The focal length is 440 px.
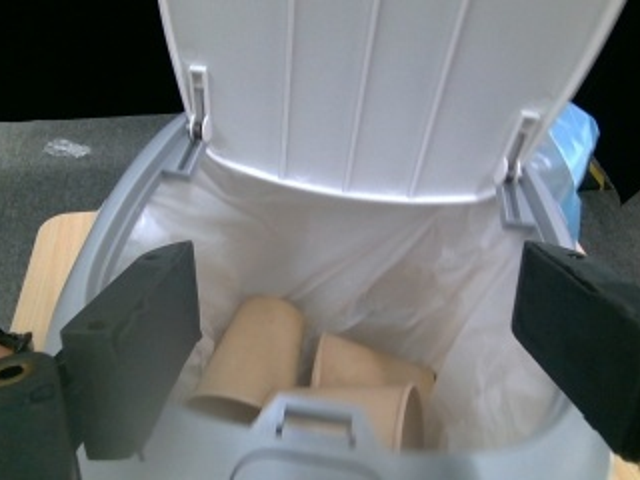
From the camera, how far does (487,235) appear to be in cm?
21.8

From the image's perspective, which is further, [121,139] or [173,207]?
[121,139]

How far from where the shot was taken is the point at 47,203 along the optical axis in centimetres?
132.1

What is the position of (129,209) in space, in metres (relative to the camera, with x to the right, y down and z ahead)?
(-0.076, -0.012, 0.172)

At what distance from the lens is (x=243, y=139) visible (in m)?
0.21

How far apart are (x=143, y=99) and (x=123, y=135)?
0.23m

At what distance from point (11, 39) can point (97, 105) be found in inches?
10.40

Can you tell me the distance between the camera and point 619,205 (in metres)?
1.50

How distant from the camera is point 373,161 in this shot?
21.0 cm

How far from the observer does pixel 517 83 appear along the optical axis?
17.6 cm

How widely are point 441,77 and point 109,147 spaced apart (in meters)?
1.54

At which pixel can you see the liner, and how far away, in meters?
(415, 261), 0.269 meters

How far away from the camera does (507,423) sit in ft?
0.57

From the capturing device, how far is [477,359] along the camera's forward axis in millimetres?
217

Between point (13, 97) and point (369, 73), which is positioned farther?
point (13, 97)

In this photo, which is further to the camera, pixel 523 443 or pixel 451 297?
pixel 451 297

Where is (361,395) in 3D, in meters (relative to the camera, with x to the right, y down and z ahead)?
(0.022, 0.082, 0.229)

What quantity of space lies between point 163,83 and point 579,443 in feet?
4.67
